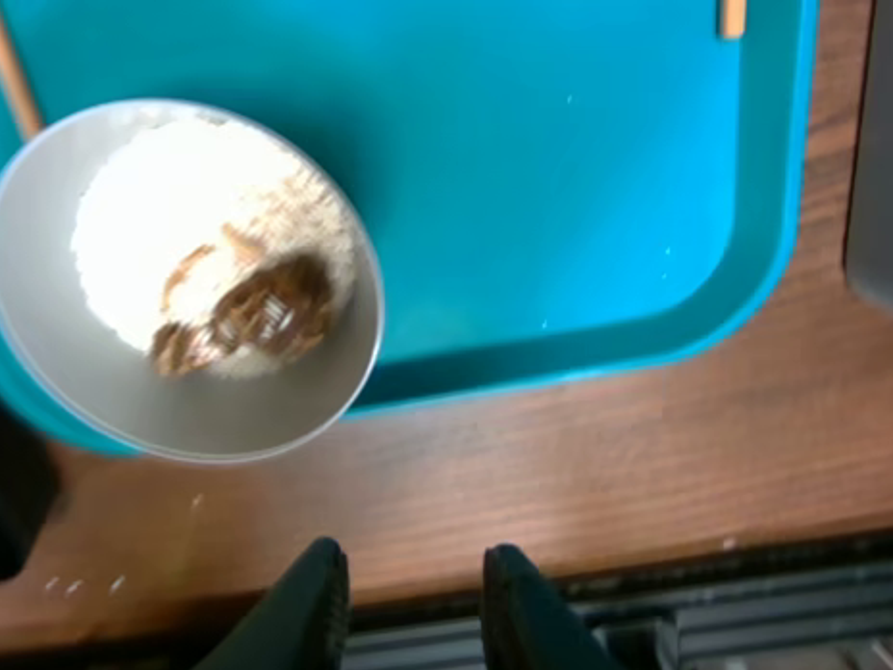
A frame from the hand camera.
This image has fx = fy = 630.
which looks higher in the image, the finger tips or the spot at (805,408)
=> the spot at (805,408)
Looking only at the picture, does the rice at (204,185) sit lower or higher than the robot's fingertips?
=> higher
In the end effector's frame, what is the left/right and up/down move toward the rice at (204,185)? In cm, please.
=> left: 6.8cm, up: 3.0cm
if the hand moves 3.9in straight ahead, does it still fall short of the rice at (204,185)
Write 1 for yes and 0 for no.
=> 1
